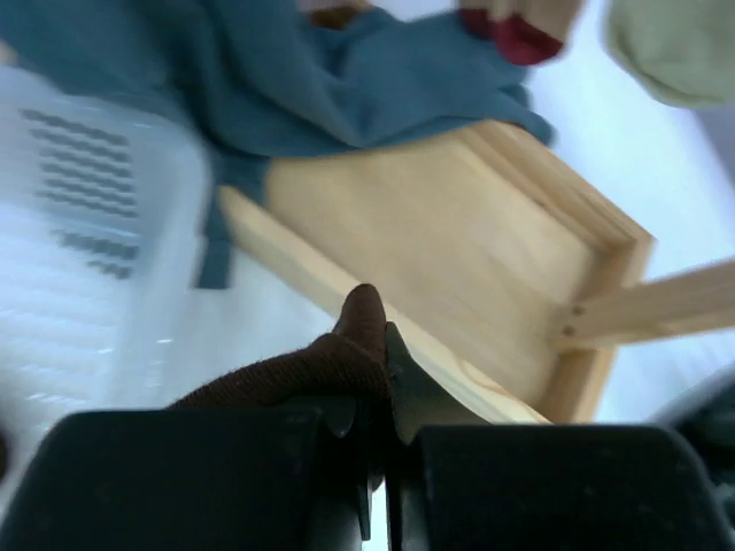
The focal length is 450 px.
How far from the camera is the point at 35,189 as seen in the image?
28.8 centimetres

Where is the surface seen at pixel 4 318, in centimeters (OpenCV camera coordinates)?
(-23.1, 2.6, 27.8)

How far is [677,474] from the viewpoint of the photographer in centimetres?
3.1

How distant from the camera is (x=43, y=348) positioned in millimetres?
281

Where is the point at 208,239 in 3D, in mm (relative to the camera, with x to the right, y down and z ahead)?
(-118, -27, 321)

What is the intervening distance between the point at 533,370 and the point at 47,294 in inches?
14.81

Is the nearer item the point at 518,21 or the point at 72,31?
the point at 72,31

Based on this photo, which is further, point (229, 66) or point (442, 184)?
point (442, 184)

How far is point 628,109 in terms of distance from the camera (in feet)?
1.814

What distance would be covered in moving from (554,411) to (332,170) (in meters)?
0.272

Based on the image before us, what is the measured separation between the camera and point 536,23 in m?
0.357

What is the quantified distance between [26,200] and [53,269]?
0.048 metres

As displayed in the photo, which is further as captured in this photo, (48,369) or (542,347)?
(542,347)

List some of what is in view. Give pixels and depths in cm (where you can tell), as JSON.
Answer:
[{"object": "dark red sock", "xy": [523, 35], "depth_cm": 37.3}, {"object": "pale cream sock", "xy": [678, 47]}, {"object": "dark brown sock", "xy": [304, 372], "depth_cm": 8.9}]

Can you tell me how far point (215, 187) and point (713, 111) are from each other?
0.666 meters

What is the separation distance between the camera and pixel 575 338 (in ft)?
1.241

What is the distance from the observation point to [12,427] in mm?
265

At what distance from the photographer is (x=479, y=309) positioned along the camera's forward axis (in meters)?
0.393
